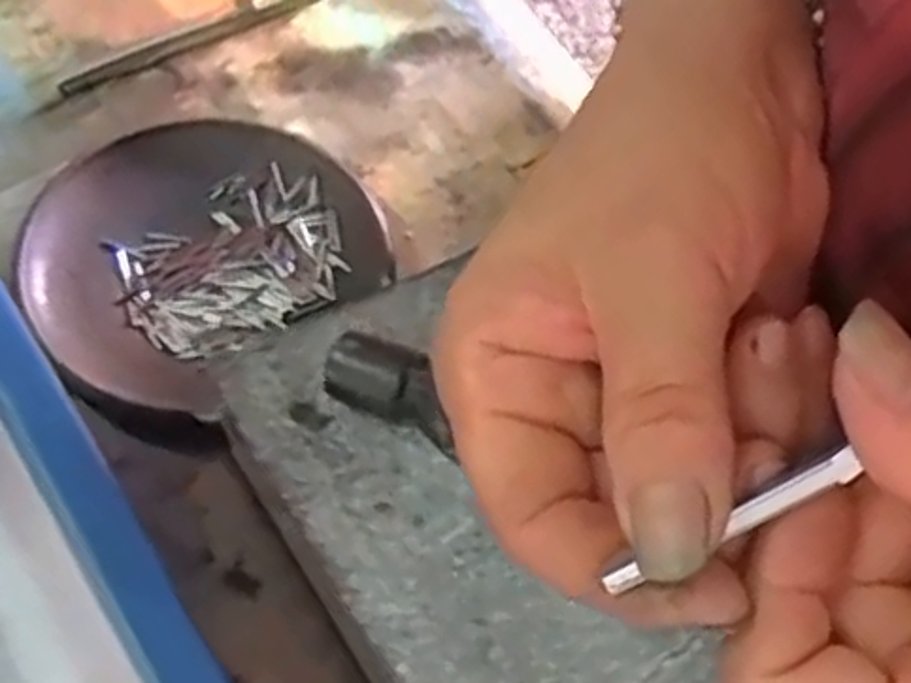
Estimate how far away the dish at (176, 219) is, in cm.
35.6
